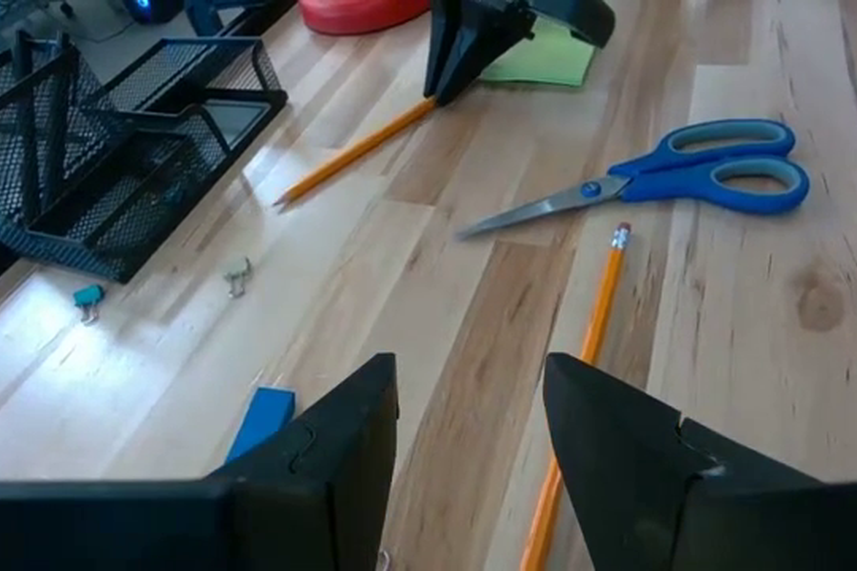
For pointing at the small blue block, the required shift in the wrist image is down.
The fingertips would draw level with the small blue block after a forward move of 11cm.
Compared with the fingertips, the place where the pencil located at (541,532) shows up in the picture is lower.
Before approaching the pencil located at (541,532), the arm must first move 3cm to the right and 9cm down.
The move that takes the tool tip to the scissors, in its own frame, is 12cm to the right, 2cm up and 19cm forward.
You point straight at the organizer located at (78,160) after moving 24cm to the left and 2cm up.
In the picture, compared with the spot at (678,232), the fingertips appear lower.
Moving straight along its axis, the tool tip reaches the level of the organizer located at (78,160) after 25cm.
